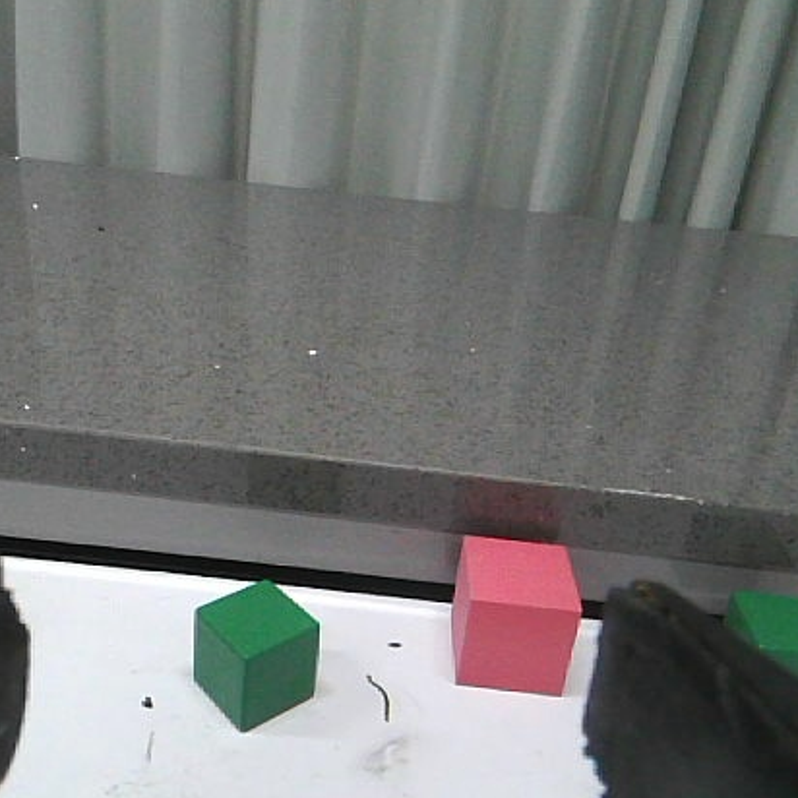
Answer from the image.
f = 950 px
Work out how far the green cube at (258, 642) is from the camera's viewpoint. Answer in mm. 479 mm.
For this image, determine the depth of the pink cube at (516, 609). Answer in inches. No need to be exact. 20 in.
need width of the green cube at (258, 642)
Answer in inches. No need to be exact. 3 in.
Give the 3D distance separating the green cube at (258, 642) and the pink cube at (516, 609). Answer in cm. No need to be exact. 14 cm.
